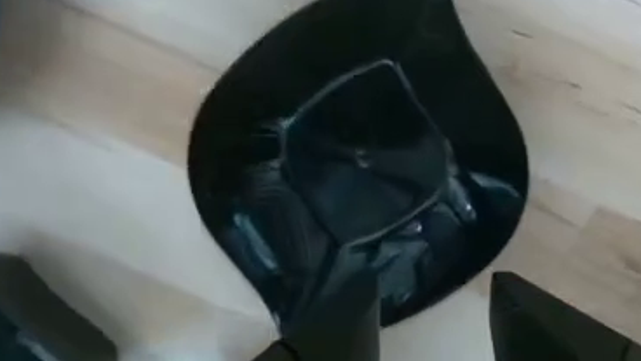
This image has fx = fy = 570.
In its own frame, the gripper should go toward the glossy black leaf-shaped mini plate at <359, 159> by 17 mm left and 12 mm up.
The approach-axis offset between the TCP and the glossy black leaf-shaped mini plate at <359, 159> is 49 mm.
